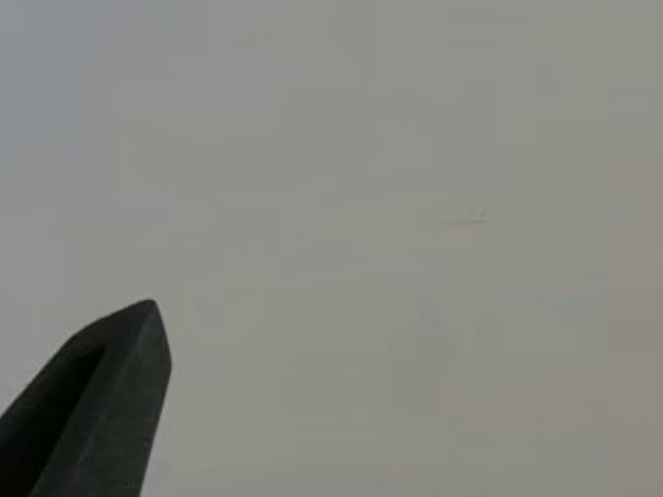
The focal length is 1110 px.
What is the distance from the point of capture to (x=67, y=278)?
1.048 feet

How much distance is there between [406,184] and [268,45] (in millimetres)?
117

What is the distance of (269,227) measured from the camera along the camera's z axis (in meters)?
0.34

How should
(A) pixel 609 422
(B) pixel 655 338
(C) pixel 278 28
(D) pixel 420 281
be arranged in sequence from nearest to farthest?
(A) pixel 609 422 < (B) pixel 655 338 < (D) pixel 420 281 < (C) pixel 278 28

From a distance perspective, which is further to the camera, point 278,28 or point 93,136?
point 278,28

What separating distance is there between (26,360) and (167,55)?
0.581 ft

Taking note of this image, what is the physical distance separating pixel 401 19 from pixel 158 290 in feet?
0.63

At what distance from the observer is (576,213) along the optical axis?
330 millimetres

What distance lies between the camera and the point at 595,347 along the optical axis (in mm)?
277

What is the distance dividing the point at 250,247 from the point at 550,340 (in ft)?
0.31

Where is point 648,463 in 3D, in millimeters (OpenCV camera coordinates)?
(72, 49, 241)

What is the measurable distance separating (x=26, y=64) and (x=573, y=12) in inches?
8.30

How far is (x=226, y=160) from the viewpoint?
37.0 centimetres

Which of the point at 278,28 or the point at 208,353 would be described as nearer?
the point at 208,353

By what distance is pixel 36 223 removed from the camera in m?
0.34

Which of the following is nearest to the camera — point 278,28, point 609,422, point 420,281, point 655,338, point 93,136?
point 609,422

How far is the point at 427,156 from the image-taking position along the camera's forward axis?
365mm

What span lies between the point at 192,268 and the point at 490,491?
119 mm

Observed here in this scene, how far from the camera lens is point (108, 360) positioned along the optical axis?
0.367 feet

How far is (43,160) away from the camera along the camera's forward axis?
376 mm

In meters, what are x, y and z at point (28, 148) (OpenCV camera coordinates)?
(-0.095, -0.031, 0.383)

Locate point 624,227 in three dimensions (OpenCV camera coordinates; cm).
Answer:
(8.7, -0.7, 32.2)
